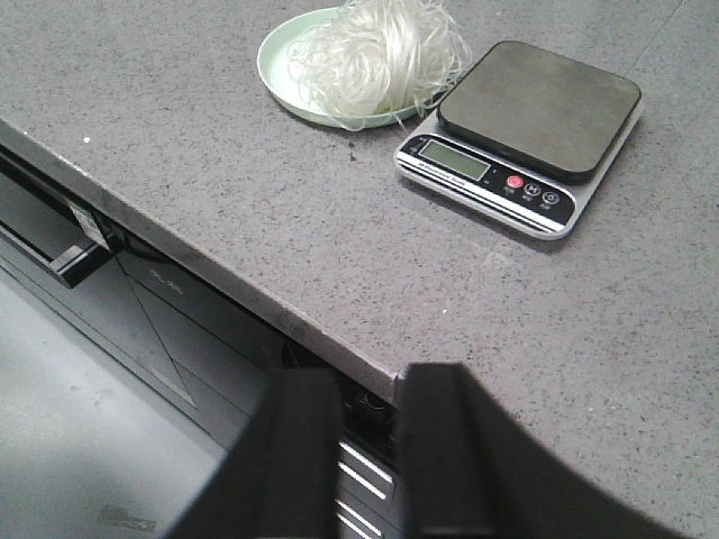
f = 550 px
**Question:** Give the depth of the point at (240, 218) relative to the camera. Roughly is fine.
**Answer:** 43 cm

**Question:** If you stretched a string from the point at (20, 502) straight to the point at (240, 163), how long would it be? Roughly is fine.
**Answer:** 105 cm

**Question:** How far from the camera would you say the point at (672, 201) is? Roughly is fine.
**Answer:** 44 cm

